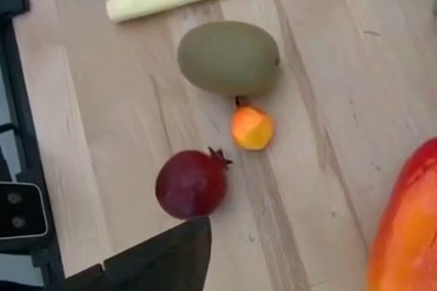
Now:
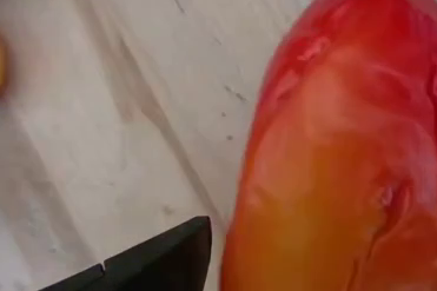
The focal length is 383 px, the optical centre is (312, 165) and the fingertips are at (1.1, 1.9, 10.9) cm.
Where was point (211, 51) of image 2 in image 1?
[368, 145]
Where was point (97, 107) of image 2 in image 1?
[308, 160]
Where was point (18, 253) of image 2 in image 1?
[253, 222]
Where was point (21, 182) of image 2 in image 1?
[263, 189]
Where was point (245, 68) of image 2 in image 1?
[382, 155]
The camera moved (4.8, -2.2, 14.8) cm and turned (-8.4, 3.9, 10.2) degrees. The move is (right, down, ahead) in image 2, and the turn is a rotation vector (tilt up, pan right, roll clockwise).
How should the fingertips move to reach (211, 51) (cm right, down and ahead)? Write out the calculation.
Match in image 1: (368, 145)
Lens distortion: small
With the camera's turn undone = (368, 145) rotated by (8.4, -3.9, -10.2) degrees = (333, 81)
Parallax in x = 333 - 211 = 122 px
Pixels from centre = 333 - 312 = 21 px
Depth = (focal length · move right - pixels from centre · move ahead) / parallax = (383 · 4.8 - 21 · 14.8) / 122 = (1838.4 - 310.8) / 122 = 1527.6 / 122 = 12.5 cm
Right of the camera = (x - centre x) · depth / focal length = (211 - 312) · 12.5 / 383 = -3.3 cm
Down from the camera = (y - centre y) · depth / focal length = (51 - 165) · 12.5 / 383 = -3.7 cm
Offset = (right, down, depth) - fingertips = (-3.3, -3.7, 12.5) - (1.1, 1.9, 10.9) = (-4.4, -5.6, 1.6) cm
If I closed now, would that point be between the fingertips? no
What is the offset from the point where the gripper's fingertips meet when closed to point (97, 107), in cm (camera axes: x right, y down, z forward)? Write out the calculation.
Match in image 1: (308, 160)
Lens distortion: small
With the camera's turn undone = (308, 160) rotated by (8.4, -3.9, -10.2) degrees = (276, 107)
Parallax in x = 276 - 97 = 179 px
Pixels from centre = 276 - 312 = -36 px
Depth = (focal length · move right - pixels from centre · move ahead) / parallax = (383 · 4.8 - (-36) · 14.8) / 179 = (1838.4 - (-532.8)) / 179 = 2371.2 / 179 = 13.2 cm
Right of the camera = (x - centre x) · depth / focal length = (97 - 312) · 13.2 / 383 = -7.4 cm
Down from the camera = (y - centre y) · depth / focal length = (107 - 165) · 13.2 / 383 = -2.0 cm
Offset = (right, down, depth) - fingertips = (-7.4, -2.0, 13.2) - (1.1, 1.9, 10.9) = (-8.5, -3.9, 2.3) cm
If I closed now, would that point be between the fingertips? no
